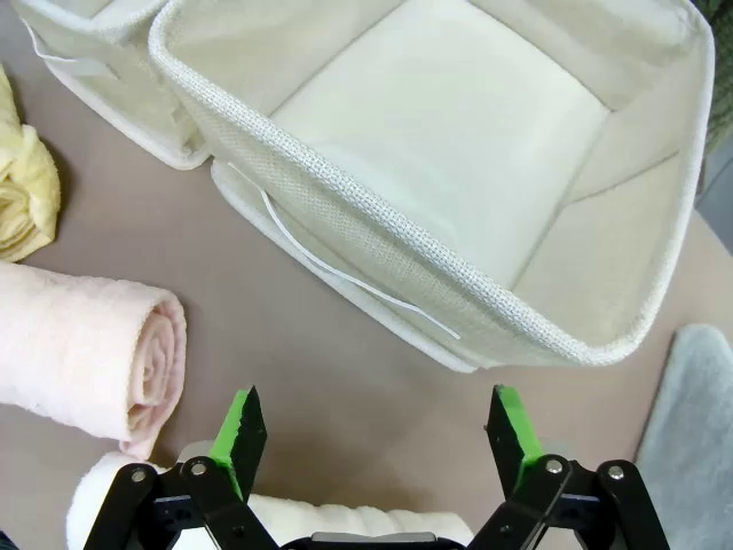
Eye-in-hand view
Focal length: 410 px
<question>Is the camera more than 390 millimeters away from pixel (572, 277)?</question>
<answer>no</answer>
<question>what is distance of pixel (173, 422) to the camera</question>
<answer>229 millimeters</answer>
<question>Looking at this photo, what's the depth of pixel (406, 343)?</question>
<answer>255 millimeters</answer>
